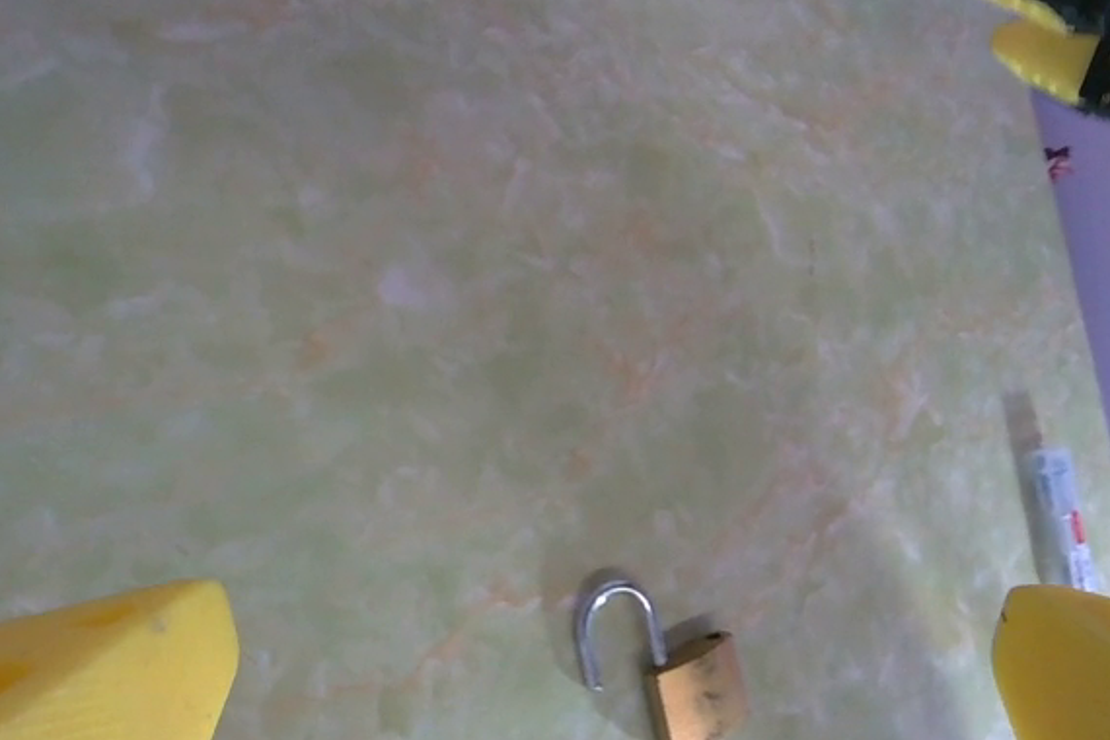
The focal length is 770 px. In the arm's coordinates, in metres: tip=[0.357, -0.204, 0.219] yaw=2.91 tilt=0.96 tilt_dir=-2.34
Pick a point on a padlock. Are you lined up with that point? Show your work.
Padlock: at (696, 696)
Where the gripper would land, going straight down: (254, 550)
Gap right in the image ≈ 0.185 m
Gap up in the image ≈ -0.059 m
Image right, in the arm's axes = (cos(yaw), sin(yaw)) = (cos(2.91), sin(2.91)) = (-0.973, 0.230)
Image up, in the arm's axes = (-sin(yaw), cos(yaw)) = (-0.230, -0.973)
Move = gap right · image right + gap up · image up = 0.185 · (-0.973, 0.230) + (-0.059) · (-0.230, -0.973) = (-0.166, 0.100) m
New position = tip + move = (0.357, -0.204) + (-0.166, 0.100) = (0.191, -0.104) m
Length of the move = √((-0.166)² + 0.100²) = 0.194 m
Lined up (within 0.02 m)? 0.194 ≥ 0.02, so no
